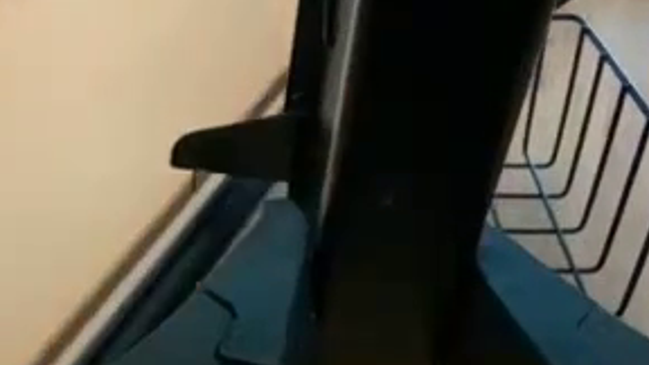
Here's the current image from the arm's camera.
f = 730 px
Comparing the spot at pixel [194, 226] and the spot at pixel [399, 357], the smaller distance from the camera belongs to the spot at pixel [399, 357].
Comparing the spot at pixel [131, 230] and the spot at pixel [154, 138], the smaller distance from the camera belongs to the spot at pixel [131, 230].
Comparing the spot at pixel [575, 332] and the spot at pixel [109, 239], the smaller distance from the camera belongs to the spot at pixel [575, 332].
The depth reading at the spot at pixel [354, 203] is 83 mm.
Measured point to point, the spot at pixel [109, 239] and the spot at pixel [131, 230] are 14 mm apart.
